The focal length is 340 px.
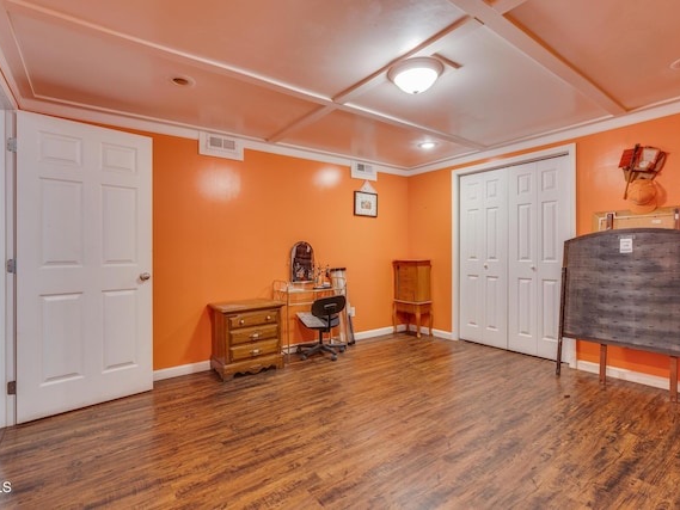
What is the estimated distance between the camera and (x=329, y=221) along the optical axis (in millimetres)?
4529

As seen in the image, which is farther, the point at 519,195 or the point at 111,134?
the point at 519,195

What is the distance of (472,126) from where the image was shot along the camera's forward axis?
350 cm

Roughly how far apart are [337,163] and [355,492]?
3.74m

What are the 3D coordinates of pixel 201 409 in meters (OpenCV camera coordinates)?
(-1.09, 1.21, 2.66)

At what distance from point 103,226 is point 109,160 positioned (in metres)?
0.54

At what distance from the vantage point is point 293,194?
420cm

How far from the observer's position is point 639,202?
315 centimetres

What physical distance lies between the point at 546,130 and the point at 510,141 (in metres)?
0.39

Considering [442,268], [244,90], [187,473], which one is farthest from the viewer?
[442,268]

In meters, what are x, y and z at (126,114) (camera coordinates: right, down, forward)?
(-1.92, -1.26, 3.02)

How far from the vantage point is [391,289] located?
5.20 m

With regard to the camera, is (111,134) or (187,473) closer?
(187,473)

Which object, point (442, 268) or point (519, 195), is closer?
point (519, 195)

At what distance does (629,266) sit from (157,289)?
426cm

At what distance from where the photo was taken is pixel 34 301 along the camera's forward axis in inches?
95.7

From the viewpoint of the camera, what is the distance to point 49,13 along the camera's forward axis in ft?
5.71

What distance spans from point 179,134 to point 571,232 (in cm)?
412

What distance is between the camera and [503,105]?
302 cm

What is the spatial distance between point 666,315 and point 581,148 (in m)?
1.75

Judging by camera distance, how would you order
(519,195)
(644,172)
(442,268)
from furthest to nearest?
(442,268)
(519,195)
(644,172)

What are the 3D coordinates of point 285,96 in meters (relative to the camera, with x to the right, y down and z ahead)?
(-0.45, -1.28, 2.75)

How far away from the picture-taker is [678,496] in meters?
1.76
